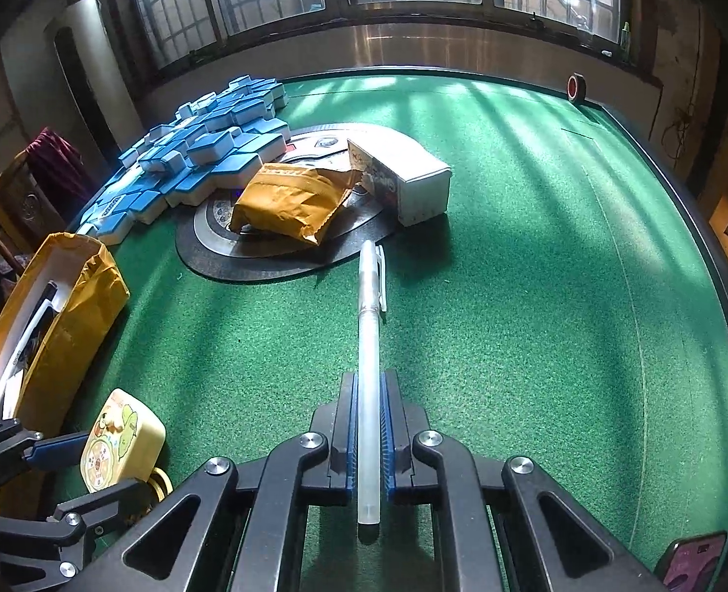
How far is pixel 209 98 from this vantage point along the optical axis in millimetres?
438

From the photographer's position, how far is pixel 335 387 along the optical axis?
13.0 cm

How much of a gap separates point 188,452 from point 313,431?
0.086 metres

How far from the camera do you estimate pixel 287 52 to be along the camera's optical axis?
0.961 metres

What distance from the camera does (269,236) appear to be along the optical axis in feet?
0.636

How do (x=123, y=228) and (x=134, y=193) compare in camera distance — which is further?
(x=134, y=193)

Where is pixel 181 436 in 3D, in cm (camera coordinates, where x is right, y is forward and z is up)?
(-9.2, 11.9, -7.0)

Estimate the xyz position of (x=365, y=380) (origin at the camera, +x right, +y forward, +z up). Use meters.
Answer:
(0.001, 0.114, -0.033)

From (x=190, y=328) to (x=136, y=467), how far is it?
0.089 m

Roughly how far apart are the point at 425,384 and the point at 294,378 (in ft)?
0.196

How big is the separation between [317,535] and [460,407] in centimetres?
8.1

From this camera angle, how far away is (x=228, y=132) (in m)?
0.244

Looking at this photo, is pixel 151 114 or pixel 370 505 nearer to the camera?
pixel 370 505

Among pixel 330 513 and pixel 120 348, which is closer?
pixel 330 513

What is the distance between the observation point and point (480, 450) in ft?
0.343

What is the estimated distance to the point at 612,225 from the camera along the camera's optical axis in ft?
0.554

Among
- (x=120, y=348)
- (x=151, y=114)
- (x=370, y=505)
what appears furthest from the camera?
(x=151, y=114)

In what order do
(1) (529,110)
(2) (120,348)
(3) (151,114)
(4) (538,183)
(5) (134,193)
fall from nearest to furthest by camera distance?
1. (2) (120,348)
2. (4) (538,183)
3. (5) (134,193)
4. (1) (529,110)
5. (3) (151,114)

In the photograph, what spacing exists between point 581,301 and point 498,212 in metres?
0.082

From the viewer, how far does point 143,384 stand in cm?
13.8

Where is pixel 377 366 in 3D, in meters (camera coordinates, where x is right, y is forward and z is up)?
(0.006, 0.122, -0.029)

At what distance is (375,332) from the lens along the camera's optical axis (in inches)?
5.24

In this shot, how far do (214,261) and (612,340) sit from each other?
251 mm
